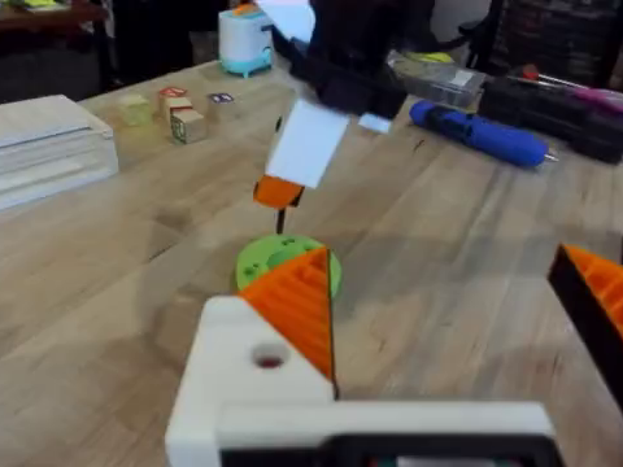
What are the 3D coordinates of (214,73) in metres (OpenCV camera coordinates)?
(-0.164, -0.273, 0.815)

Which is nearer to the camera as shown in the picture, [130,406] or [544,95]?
[130,406]

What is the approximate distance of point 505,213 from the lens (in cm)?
54.6

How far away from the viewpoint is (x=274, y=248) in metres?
0.419

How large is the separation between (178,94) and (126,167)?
0.160m

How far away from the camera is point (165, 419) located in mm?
301

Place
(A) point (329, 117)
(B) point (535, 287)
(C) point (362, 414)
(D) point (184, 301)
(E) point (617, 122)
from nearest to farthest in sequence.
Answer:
(C) point (362, 414) < (A) point (329, 117) < (D) point (184, 301) < (B) point (535, 287) < (E) point (617, 122)

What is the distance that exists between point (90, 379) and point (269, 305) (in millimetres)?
226

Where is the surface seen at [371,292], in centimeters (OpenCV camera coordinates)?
(5.3, 5.2, 41.4)

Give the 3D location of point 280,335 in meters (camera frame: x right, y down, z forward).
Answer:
(-0.009, 0.030, 0.138)

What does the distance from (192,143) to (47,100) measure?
16.0 cm

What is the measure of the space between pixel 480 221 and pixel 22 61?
11.401ft

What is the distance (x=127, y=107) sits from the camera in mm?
607

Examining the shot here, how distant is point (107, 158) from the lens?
0.512 meters

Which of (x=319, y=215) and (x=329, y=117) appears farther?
(x=319, y=215)

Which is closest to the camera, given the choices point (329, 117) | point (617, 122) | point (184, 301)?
point (329, 117)

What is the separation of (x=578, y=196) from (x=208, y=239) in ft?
1.539

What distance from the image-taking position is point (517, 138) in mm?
633

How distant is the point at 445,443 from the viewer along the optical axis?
9.4 cm

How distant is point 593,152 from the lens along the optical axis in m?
0.690

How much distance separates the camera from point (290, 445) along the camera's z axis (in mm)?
100

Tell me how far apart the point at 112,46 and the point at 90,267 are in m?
2.728

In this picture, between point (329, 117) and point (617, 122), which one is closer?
point (329, 117)
